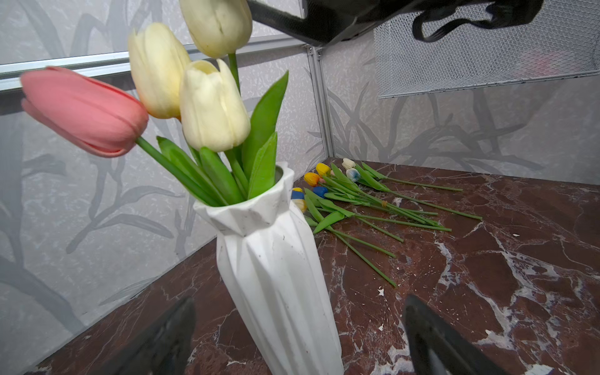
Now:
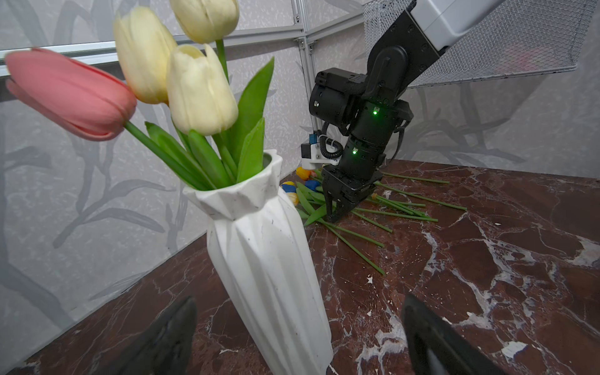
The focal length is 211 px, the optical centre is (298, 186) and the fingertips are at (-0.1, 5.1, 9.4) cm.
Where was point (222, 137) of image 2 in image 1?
[233, 150]
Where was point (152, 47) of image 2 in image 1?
[165, 64]
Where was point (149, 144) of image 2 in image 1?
[160, 159]
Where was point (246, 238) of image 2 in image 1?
[257, 255]
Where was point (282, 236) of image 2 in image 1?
[294, 252]
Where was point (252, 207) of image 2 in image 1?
[263, 224]
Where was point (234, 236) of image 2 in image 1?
[245, 252]
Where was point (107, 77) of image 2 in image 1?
[121, 94]
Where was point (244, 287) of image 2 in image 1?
[254, 303]
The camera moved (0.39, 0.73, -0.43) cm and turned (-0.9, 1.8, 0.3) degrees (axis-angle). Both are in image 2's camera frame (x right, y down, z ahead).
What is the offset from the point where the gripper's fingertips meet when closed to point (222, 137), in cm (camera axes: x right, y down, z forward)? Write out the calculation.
Match in image 1: (233, 150)
Lens distortion: small, but non-square pixels can throw off triangulation
Estimated depth ≈ 12.6 cm
Right of the camera = (x − centre x) × depth / focal length = (222 − 298) × 12.6 / 211 = -4.5 cm
Down from the camera = (y − centre y) × depth / focal length = (137 − 186) × 12.6 / 211 = -2.9 cm
Offset = (right, down, depth) − fingertips = (-4.5, -2.9, 12.6) − (-0.1, 5.1, 9.4) = (-4.4, -8.0, 3.2) cm
Between the fingers? no
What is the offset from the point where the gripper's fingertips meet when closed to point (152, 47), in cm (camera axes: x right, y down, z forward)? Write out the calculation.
Match in image 1: (165, 64)
Lens distortion: small, but non-square pixels can throw off triangulation
Estimated depth ≈ 11.1 cm
Right of the camera ≈ -7.8 cm
Down from the camera ≈ -6.9 cm
Offset = (right, down, depth) − fingertips = (-7.8, -6.9, 11.1) − (-0.1, 5.1, 9.4) = (-7.7, -12.0, 1.7) cm
Between the fingers? no
